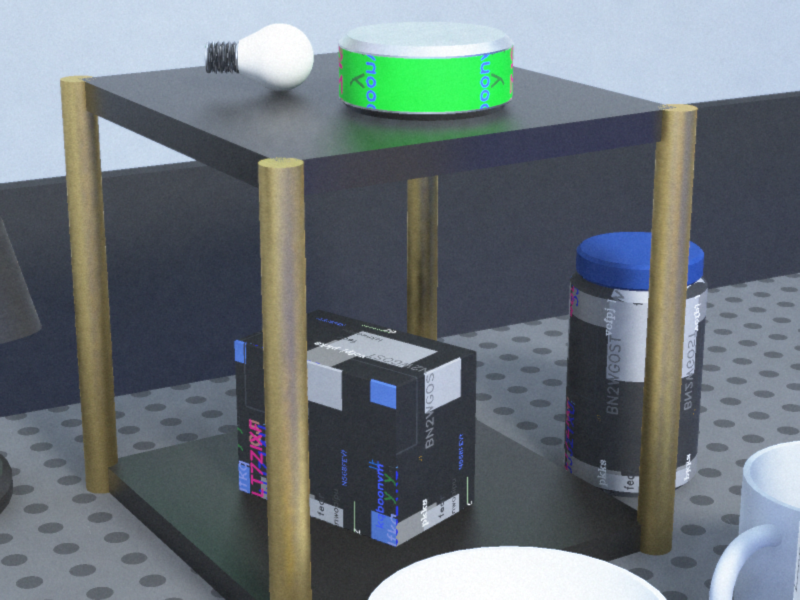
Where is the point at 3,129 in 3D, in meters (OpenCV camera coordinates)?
(-0.934, -0.402, 3.850)

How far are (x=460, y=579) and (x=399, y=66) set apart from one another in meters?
0.242

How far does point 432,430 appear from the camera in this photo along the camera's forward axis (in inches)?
33.15

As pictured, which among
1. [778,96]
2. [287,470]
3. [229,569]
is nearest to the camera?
[287,470]

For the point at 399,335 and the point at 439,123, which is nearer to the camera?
the point at 439,123

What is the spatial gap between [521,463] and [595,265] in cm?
12.5

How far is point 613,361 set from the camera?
2.966 feet

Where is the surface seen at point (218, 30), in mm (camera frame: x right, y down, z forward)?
(-413, -614, 3722)

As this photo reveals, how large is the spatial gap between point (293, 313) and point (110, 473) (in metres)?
0.276

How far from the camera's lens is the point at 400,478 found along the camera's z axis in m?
0.828

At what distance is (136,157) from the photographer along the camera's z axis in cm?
383.7

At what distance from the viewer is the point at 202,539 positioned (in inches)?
33.32

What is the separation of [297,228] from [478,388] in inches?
16.76

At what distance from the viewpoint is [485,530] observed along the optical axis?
0.857m

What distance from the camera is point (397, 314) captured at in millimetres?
1362

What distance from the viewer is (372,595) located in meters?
0.734

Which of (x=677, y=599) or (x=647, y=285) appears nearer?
(x=677, y=599)
